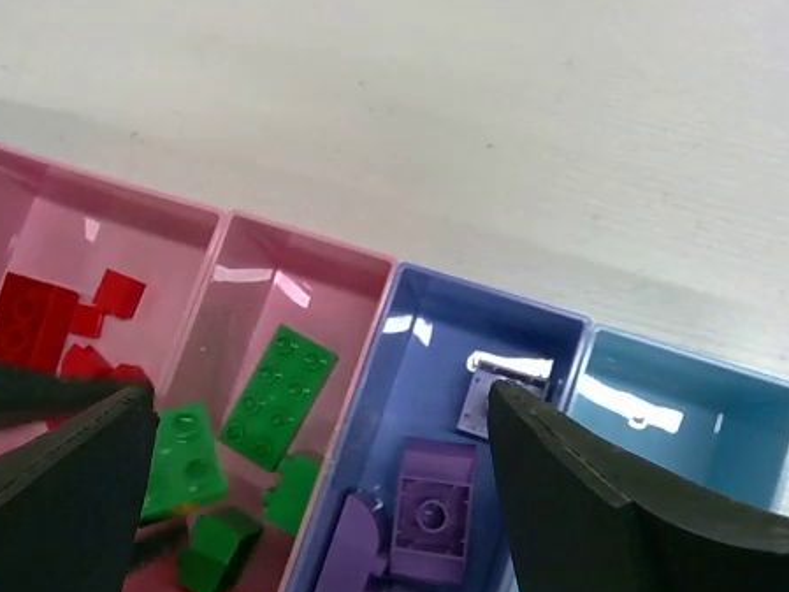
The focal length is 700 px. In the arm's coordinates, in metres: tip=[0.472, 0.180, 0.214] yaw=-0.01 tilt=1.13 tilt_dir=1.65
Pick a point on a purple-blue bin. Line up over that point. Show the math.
Purple-blue bin: at (443, 325)
Going straight down, the gripper lands at: (404, 443)
Offset right in the picture: about 0.019 m
Offset up in the picture: about 0.055 m
Picture right, in the arm's axes = (cos(yaw), sin(yaw)) = (cos(-0.01), sin(-0.01)) = (1.000, -0.010)
Picture up, in the arm's axes = (-sin(yaw), cos(yaw)) = (0.010, 1.000)
Move = offset right * picture right + offset up * picture up = 0.019 * (1.000, -0.010) + 0.055 * (0.010, 1.000) = (0.020, 0.055) m
Target = tip + move = (0.472, 0.180) + (0.020, 0.055) = (0.492, 0.235) m
Distance to move = sqrt(0.020^2 + 0.055^2) = 0.059 m
Lined up already (within 0.02 m)? 0.059 >= 0.02, so no
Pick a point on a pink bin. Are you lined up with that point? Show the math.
Pink bin: at (276, 276)
Going straight down, the gripper lands at: (404, 443)
Offset right in the picture: about -0.062 m
Offset up in the picture: about 0.084 m
Picture right, in the arm's axes = (cos(yaw), sin(yaw)) = (cos(-0.01), sin(-0.01)) = (1.000, -0.010)
Picture up, in the arm's axes = (-sin(yaw), cos(yaw)) = (0.010, 1.000)
Move = offset right * picture right + offset up * picture up = -0.062 * (1.000, -0.010) + 0.084 * (0.010, 1.000) = (-0.061, 0.085) m
Target = tip + move = (0.472, 0.180) + (-0.061, 0.085) = (0.411, 0.265) m
Distance to move = sqrt((-0.061)^2 + 0.085^2) = 0.105 m
Lined up (within 0.02 m)? 0.105 >= 0.02, so no
